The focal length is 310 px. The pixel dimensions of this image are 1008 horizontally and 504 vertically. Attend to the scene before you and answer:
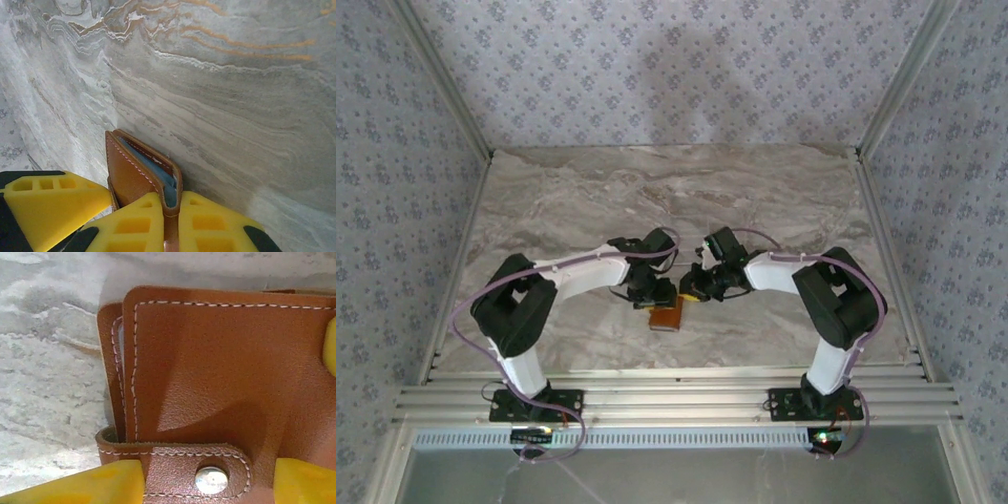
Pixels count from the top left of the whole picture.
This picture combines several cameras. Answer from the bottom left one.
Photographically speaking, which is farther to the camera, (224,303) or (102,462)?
(102,462)

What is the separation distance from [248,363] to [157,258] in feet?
0.122

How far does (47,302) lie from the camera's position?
8.4cm

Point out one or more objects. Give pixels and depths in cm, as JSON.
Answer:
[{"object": "round metal snap stud", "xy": [212, 479], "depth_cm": 9.1}]

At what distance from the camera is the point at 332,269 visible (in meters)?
0.091

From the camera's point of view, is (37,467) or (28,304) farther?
(37,467)

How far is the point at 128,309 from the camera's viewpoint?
7.6cm

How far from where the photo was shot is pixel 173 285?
8.7 centimetres

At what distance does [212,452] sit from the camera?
89mm

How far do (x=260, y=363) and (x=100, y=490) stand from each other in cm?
5.0

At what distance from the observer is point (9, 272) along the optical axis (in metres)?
0.080

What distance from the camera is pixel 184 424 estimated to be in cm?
8.8

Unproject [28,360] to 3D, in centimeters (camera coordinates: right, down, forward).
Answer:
(-3.9, -0.5, 9.1)

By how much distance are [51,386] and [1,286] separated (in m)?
0.030

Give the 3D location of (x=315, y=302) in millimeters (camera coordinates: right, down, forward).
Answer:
(38, -19, 75)

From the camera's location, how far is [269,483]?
0.322ft

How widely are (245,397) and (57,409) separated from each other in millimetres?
57
